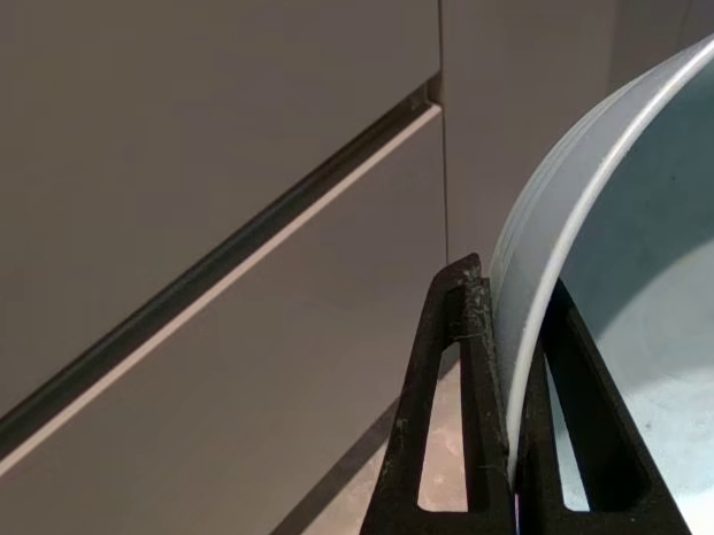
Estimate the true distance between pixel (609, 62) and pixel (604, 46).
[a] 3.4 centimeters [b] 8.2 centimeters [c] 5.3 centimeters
a
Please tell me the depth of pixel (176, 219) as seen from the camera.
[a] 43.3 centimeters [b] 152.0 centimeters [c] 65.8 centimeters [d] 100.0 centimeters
a
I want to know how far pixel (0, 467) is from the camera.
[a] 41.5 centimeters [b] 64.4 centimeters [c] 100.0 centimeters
a
